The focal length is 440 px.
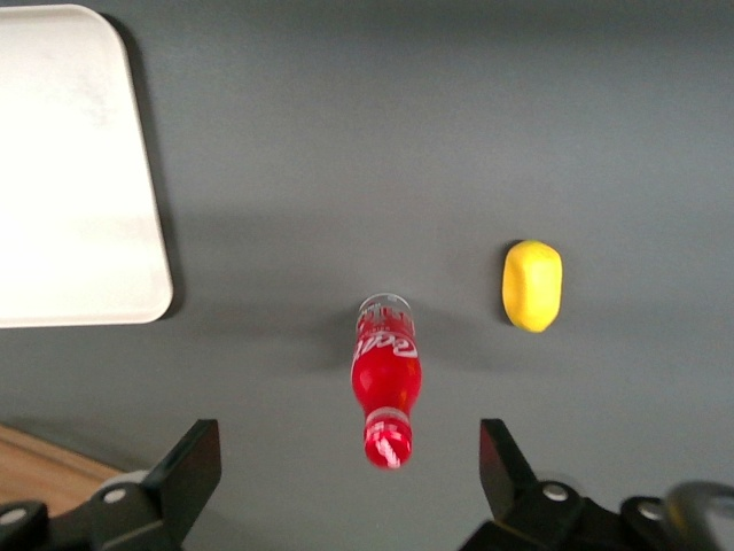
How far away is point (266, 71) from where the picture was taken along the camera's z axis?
1.161ft

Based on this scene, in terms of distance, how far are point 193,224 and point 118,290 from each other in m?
0.101

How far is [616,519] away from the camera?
0.306 feet

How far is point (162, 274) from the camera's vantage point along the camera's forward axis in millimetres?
408

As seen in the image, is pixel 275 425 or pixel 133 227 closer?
pixel 133 227

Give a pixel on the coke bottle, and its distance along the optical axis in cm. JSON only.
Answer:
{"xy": [387, 380], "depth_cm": 28.6}

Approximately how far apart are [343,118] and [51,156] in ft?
0.834

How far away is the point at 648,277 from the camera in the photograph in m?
0.405

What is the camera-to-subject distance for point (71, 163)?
1.239 feet

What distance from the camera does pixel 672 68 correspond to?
1.147 ft

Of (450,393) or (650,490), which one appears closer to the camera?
(450,393)

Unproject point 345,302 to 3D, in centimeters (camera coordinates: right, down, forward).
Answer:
(-2.5, 2.5, 41.6)

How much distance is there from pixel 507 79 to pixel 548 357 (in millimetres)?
259

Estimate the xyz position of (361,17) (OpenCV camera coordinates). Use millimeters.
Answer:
(-8, -201, 341)

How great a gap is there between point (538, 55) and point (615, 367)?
301mm

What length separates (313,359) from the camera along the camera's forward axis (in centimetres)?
43.7

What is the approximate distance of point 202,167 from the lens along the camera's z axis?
0.379 metres

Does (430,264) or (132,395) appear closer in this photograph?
(430,264)
